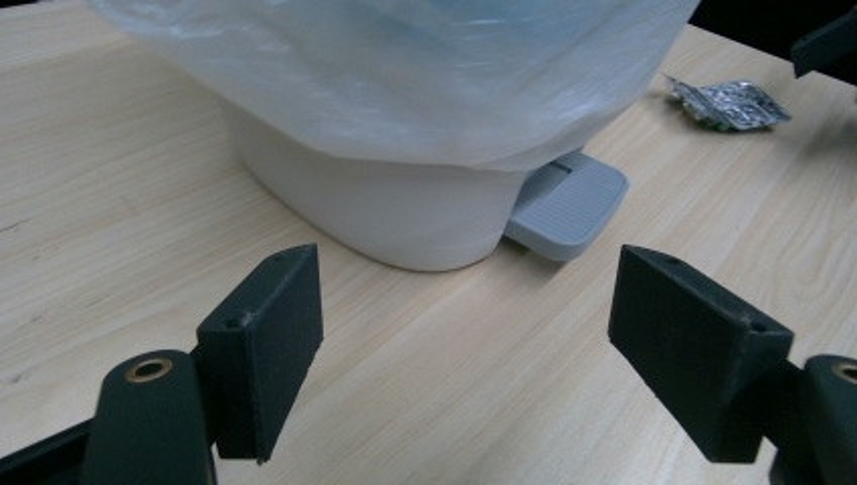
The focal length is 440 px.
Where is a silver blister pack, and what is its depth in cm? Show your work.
Position in the image: (728, 100)
Edges: (682, 103), (781, 108)
Size in the image = √((781 − 682)² + (108 − 103)²) = 99 px
Actual size ≈ 7.5 cm
Depth = focal length × actual size / size in the image = 440 × 7.5 / 99 = 33.3 cm
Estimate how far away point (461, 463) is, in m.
0.150
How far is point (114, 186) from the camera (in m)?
0.217
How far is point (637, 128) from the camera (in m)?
0.308
